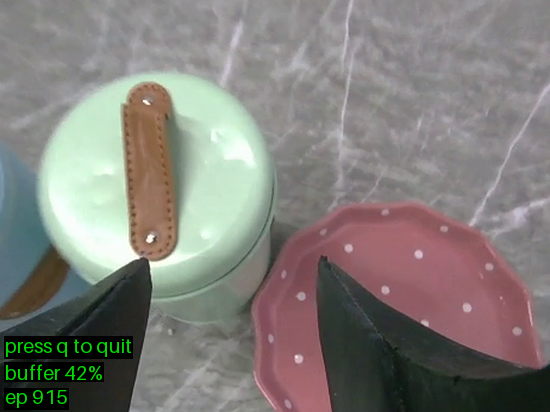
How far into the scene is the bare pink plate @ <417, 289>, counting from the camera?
348mm

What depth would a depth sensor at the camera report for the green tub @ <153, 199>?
191mm

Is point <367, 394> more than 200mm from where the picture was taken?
nope

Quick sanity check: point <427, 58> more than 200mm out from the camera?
yep

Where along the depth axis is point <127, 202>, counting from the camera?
191mm

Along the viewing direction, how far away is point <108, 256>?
191mm

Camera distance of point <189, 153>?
205mm

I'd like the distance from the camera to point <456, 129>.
402mm

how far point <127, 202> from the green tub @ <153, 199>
11mm

